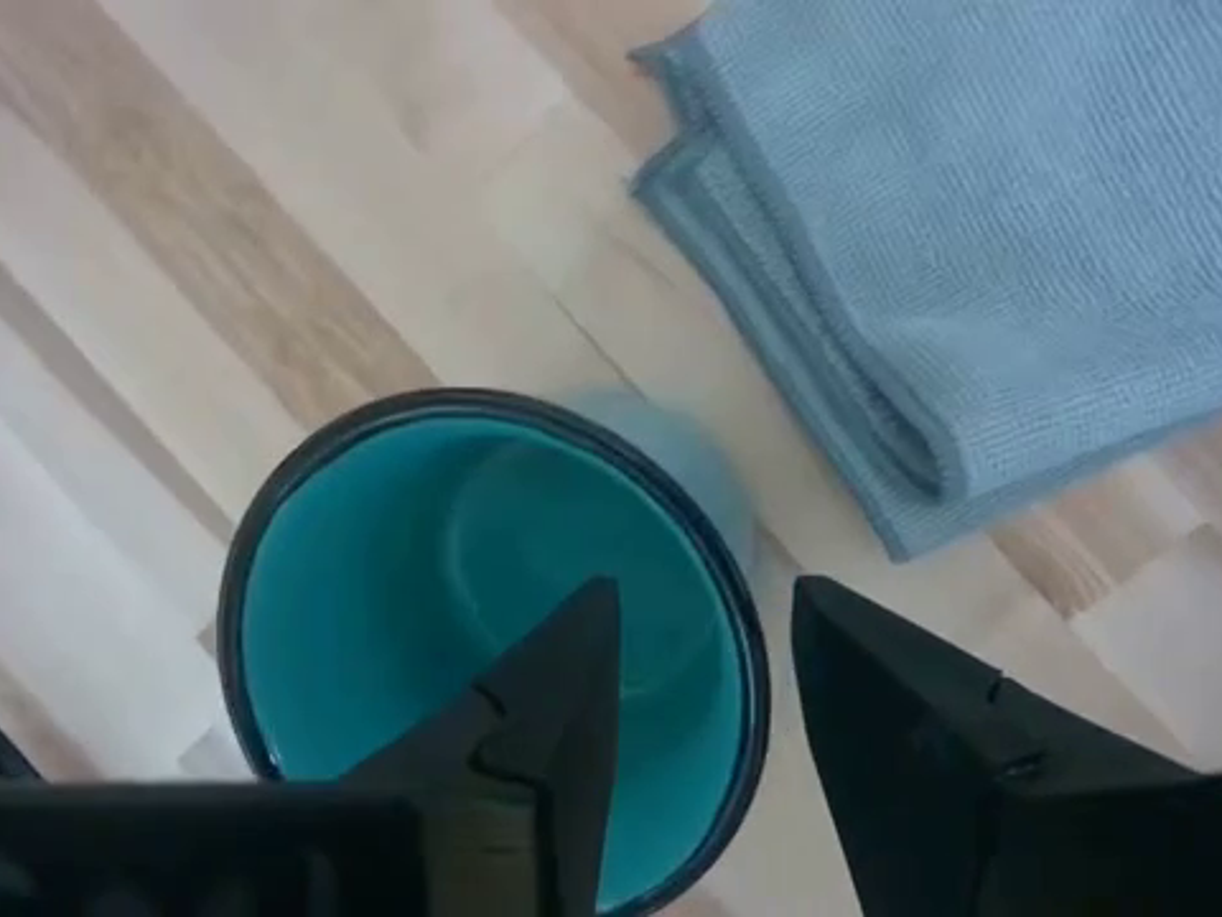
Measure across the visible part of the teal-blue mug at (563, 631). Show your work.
Actual size ≈ 10.6 cm
Edge pixels: (251, 509), (767, 712)
Size in pixels = √((767 − 251)² + (712 − 509)²) = 554 px
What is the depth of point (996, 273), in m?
0.200
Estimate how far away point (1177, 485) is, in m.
0.213
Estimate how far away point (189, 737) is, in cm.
29.8
